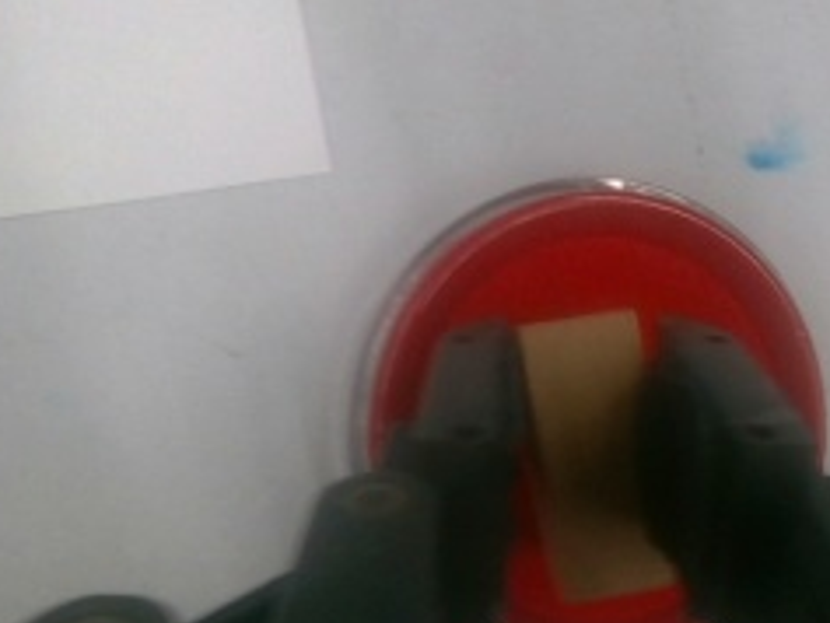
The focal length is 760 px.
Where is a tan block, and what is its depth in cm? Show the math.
Location: (586, 456)
Edges: (574, 319), (611, 597)
Size in the image = sqrt((611 - 574)^2 + (597 - 319)^2) = 280 px
Real size ≈ 3.5 cm
Depth = focal length * real size / size in the image = 760 * 3.5 / 280 = 9.5 cm
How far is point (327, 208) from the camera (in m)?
0.12
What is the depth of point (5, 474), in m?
0.11
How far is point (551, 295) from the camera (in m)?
0.12
